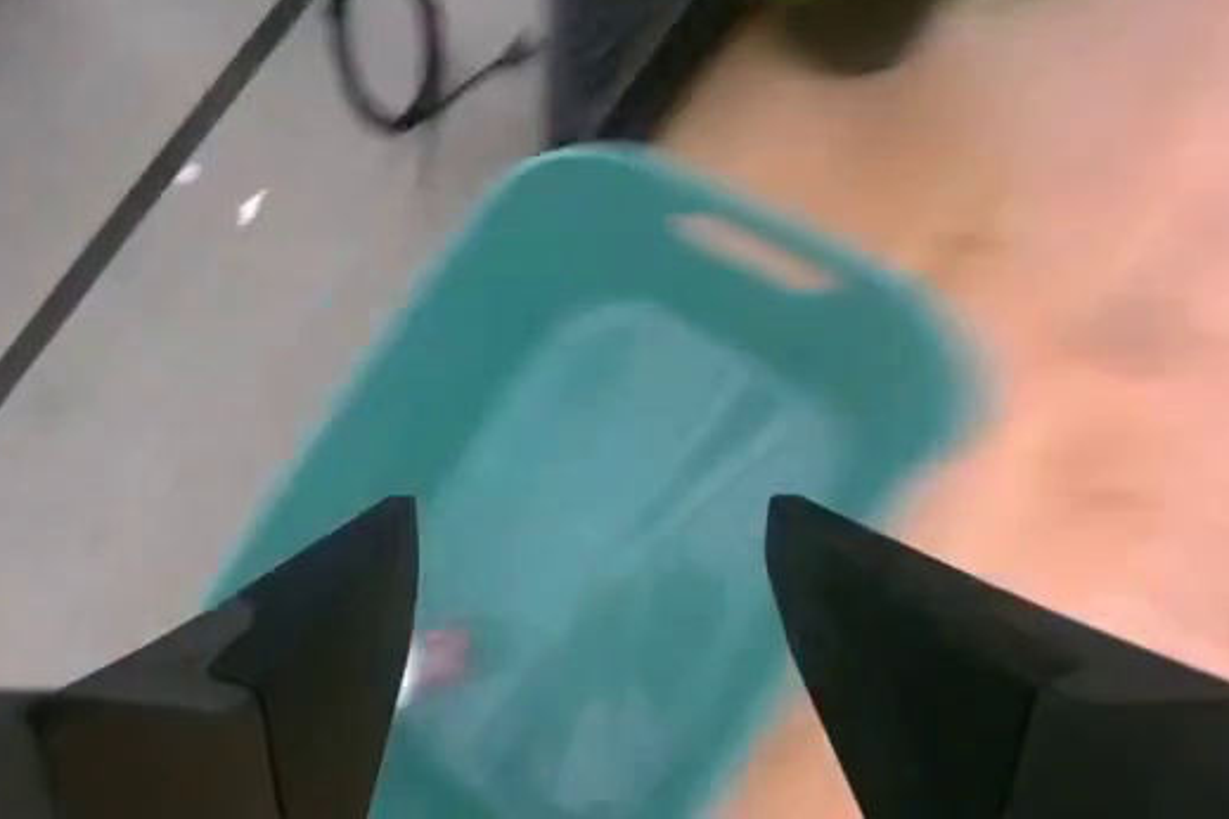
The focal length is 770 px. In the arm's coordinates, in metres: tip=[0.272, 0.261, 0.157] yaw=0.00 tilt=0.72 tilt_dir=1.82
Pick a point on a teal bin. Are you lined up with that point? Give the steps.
Teal bin: pixel (612, 384)
Where the gripper would land if lowered straight down: (661, 614)
Error right in the picture ≈ -0.013 m
Error up in the picture ≈ 0.081 m
Picture right, in the arm's axes = (cos(yaw), sin(yaw)) = (cos(0.00), sin(0.00)) = (1.000, 0.000)
Picture up, in the arm's axes = (-sin(yaw), cos(yaw)) = (0.000, 1.000)
Move = error right · picture right + error up · picture up = -0.013 · (1.000, 0.000) + 0.081 · (0.000, 1.000) = (-0.013, 0.081) m
Goal = tip + move = (0.272, 0.261) + (-0.013, 0.081) = (0.259, 0.342) m
Distance to move = √((-0.013)² + 0.081²) = 0.082 m
Lined up (within 0.02 m)? 0.082 ≥ 0.02, so no
